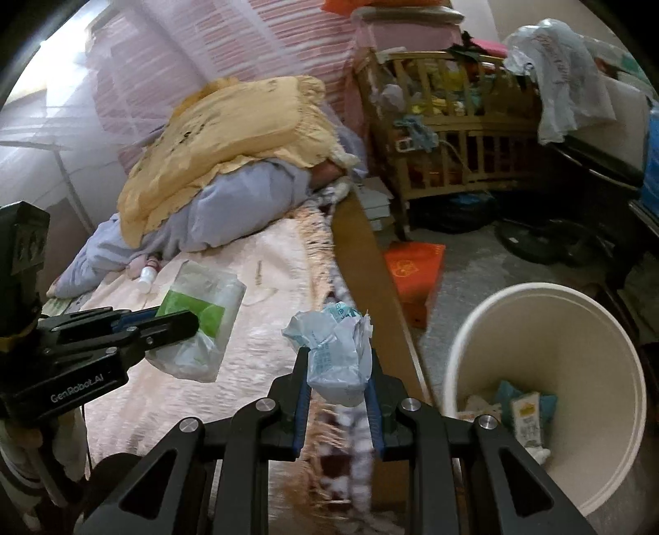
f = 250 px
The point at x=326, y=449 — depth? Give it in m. about 0.172 metres
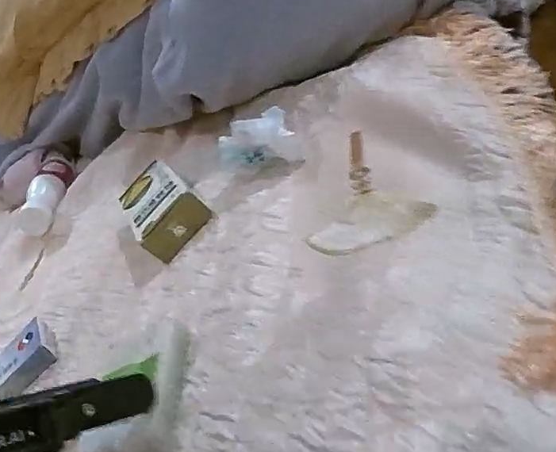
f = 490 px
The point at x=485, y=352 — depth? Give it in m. about 0.153 metres
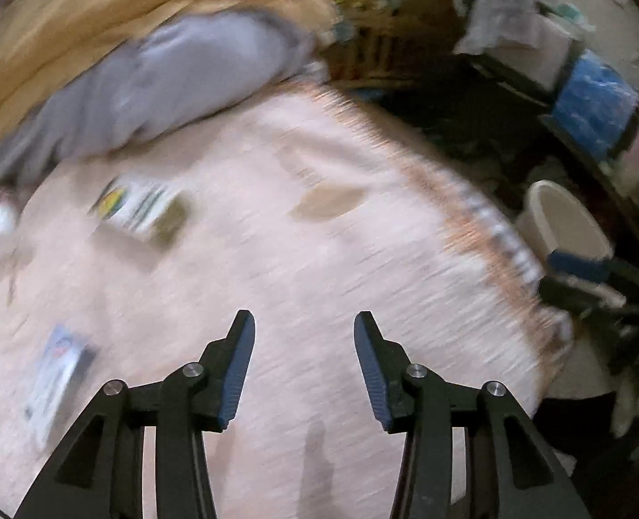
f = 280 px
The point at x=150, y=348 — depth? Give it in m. about 0.175 metres
